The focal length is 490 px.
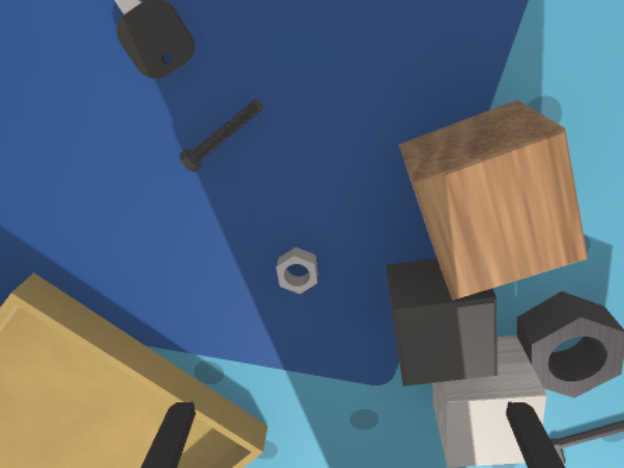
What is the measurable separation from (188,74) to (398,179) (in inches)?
3.42

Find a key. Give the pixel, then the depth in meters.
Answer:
(144, 21), 0.172 meters

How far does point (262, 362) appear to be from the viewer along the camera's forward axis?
237 millimetres

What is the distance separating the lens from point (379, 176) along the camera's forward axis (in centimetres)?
19.4

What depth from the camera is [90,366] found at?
0.786ft

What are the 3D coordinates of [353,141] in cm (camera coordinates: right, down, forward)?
(1.6, -3.5, 18.9)

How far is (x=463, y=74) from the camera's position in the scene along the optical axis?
0.176 meters

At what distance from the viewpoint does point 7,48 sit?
0.182 metres

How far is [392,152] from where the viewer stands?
0.190 meters

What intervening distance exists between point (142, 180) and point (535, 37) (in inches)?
6.09

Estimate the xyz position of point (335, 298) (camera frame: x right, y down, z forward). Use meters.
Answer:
(0.011, 0.029, 0.219)

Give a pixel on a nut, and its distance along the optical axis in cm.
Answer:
(293,280), 21.1 cm

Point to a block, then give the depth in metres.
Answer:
(497, 197), 0.148 metres

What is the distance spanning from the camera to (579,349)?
0.721 ft

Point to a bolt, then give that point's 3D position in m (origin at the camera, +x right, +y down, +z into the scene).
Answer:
(218,136), at (-0.034, -0.036, 0.185)

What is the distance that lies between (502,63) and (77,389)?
24.0cm

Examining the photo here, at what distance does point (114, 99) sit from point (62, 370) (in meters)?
0.137

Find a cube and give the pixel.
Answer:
(440, 326)

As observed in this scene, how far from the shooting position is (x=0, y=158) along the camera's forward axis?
0.200 meters
